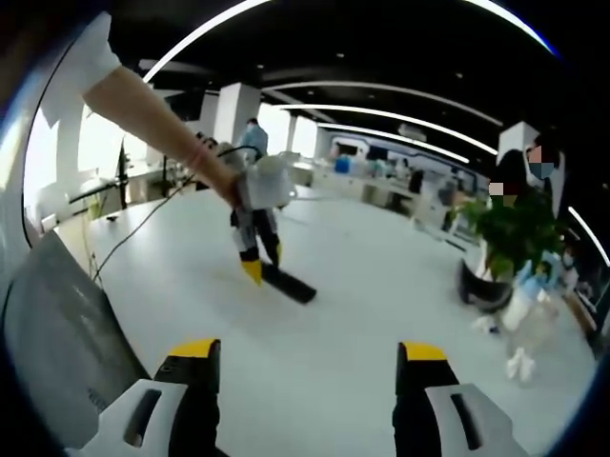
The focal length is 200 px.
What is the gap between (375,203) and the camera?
316.4 centimetres

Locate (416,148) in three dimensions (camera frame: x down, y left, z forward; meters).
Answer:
(-2.476, -2.779, 4.135)

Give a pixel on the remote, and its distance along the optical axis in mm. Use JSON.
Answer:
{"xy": [289, 283], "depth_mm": 344}

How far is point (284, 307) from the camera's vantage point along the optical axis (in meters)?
0.301

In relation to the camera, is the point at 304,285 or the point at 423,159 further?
the point at 423,159

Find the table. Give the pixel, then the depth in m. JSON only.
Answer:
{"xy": [381, 314], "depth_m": 0.314}

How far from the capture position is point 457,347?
0.787 feet

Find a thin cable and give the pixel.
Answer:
(134,231)

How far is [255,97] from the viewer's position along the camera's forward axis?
2.992 m

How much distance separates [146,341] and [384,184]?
305.5 centimetres

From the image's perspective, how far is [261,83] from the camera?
2.838 metres

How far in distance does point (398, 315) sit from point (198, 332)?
0.319 m

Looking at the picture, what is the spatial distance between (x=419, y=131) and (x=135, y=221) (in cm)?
560.0

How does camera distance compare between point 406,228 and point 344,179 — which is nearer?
point 406,228

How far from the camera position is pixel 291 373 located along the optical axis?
0.200 meters

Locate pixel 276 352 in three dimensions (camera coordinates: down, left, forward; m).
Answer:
(0.134, 0.037, 0.225)

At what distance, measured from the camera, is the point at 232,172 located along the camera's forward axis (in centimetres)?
27.1

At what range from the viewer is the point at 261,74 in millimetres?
2509

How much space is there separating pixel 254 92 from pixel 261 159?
3.944 meters

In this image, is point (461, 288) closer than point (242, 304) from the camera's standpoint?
No
